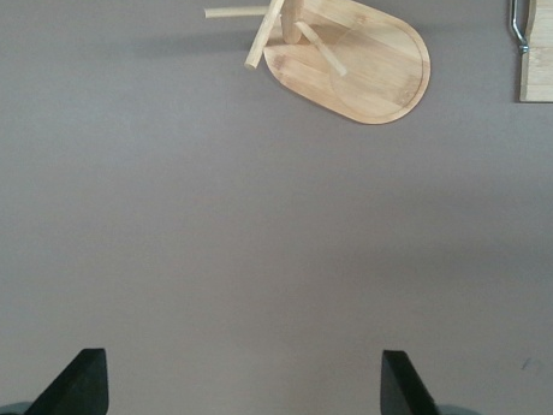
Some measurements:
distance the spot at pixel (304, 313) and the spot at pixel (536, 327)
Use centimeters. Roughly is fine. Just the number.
32

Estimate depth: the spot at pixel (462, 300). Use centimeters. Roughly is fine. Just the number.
64

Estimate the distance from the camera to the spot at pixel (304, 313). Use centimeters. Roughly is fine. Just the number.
65

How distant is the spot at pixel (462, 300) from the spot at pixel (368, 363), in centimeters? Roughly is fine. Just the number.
16

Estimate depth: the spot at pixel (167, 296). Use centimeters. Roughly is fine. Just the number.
65

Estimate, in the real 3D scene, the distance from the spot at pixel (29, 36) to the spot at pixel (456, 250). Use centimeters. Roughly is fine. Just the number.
64

